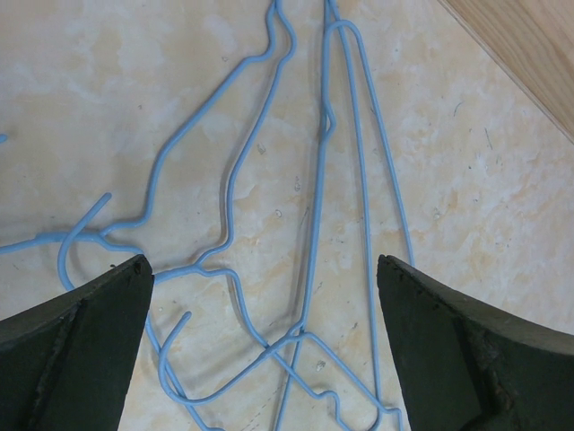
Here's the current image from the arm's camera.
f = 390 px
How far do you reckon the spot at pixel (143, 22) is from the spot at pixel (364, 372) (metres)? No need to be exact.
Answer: 0.31 metres
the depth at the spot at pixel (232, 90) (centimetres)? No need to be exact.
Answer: 25 centimetres
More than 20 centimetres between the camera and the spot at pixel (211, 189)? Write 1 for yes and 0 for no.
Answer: 1
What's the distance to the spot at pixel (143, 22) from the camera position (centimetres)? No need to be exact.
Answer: 22 centimetres
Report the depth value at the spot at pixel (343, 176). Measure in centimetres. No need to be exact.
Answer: 30 centimetres
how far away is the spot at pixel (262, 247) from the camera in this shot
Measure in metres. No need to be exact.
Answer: 0.27 metres
